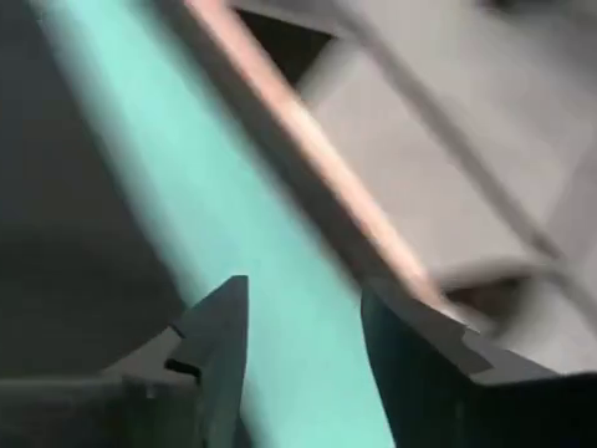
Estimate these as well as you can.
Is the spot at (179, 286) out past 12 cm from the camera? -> Yes
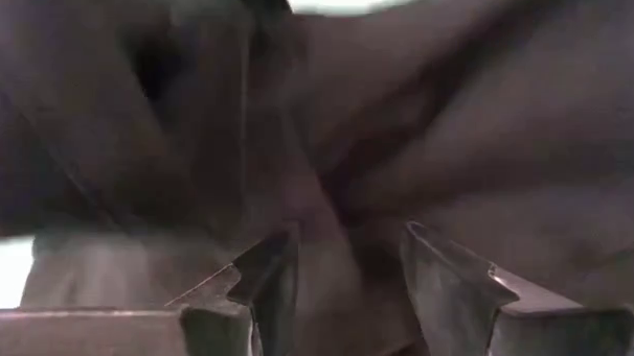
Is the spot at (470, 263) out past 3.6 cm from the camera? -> Yes
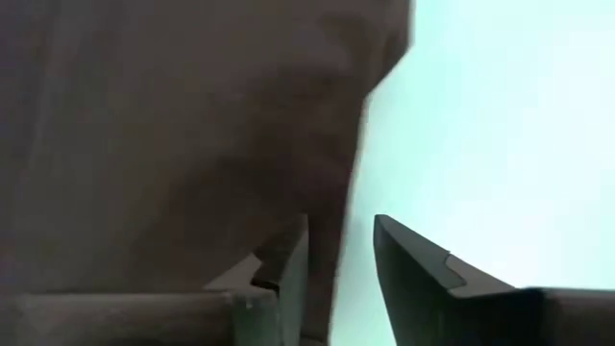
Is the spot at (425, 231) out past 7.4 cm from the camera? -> Yes
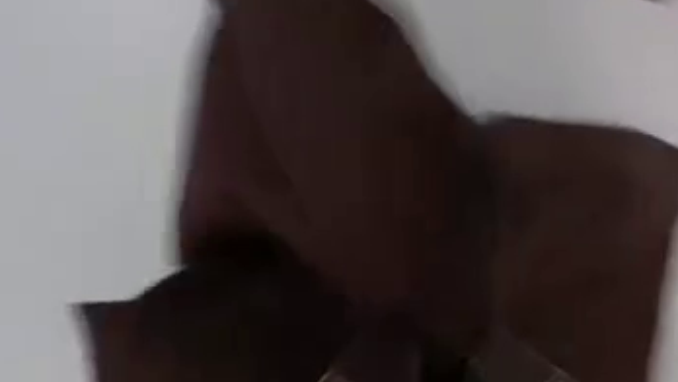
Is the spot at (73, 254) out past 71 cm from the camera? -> No
